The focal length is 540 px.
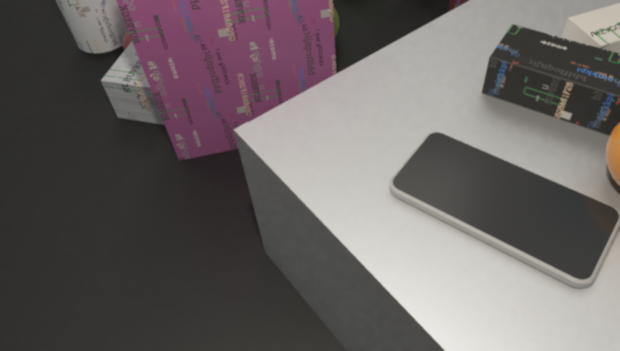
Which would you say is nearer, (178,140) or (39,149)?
(178,140)

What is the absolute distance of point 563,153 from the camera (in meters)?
0.40

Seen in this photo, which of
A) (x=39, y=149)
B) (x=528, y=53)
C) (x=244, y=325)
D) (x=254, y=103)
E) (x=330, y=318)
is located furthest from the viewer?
(x=39, y=149)

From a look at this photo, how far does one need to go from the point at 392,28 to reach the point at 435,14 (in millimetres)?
74

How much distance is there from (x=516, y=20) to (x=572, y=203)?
0.729 ft

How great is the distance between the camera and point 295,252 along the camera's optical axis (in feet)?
1.59

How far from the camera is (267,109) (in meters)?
0.65

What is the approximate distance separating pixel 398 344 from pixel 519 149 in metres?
0.17

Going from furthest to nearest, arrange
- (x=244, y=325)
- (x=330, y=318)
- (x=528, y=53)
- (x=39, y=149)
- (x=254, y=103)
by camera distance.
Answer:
(x=39, y=149) → (x=254, y=103) → (x=244, y=325) → (x=330, y=318) → (x=528, y=53)

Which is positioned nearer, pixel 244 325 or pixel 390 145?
pixel 390 145

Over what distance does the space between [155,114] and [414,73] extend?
0.38 m

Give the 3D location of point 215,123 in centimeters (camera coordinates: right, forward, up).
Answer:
(-11.3, 65.0, 6.2)

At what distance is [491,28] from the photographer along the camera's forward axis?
50.6 centimetres

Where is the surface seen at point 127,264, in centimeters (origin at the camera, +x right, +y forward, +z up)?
(-19.9, 59.1, -9.7)

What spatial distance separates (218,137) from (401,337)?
15.08 inches

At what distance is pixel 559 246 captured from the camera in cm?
34.3

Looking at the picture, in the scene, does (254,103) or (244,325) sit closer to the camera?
(244,325)

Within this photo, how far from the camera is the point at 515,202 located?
14.45 inches

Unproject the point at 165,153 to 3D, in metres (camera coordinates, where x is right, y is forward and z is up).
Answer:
(-0.185, 0.694, 0.029)

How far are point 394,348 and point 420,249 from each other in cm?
8.2

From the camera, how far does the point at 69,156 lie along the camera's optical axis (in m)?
0.70

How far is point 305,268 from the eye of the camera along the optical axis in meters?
0.48

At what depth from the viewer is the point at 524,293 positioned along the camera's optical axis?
333mm
